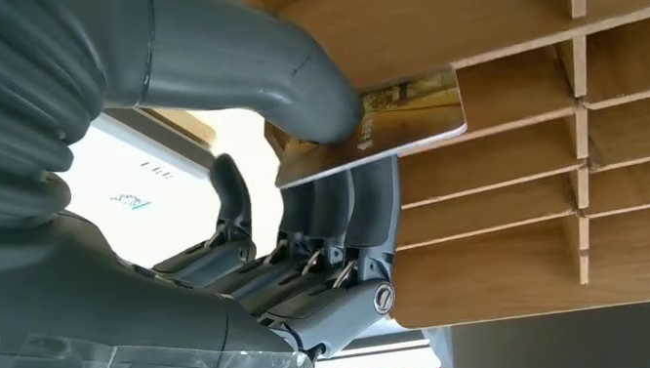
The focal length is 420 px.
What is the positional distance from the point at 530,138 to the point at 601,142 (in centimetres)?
2.5

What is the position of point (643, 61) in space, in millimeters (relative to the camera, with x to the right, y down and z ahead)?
(103, -40, 130)

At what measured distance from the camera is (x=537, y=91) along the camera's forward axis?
0.462ft

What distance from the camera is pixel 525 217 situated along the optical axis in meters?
0.17

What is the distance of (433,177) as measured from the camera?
0.562 feet

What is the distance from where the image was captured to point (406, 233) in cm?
19.1

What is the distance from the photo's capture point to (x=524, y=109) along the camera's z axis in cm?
14.0

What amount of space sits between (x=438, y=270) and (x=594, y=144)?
0.10 meters

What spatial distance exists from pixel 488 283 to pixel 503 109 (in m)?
0.10

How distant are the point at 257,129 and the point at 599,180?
210 mm

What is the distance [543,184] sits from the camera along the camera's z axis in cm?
16.9

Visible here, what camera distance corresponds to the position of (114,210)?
32.6cm

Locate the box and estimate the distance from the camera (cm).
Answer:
[549, 155], 15.2 cm

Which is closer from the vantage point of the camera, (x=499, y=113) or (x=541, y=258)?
(x=499, y=113)

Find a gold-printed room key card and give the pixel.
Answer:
(403,126)

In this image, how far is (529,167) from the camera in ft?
0.51

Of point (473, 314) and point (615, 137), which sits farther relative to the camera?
point (473, 314)

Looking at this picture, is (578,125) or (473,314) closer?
(578,125)

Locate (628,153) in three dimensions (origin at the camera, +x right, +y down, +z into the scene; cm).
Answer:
(10.7, -1.1, 14.1)
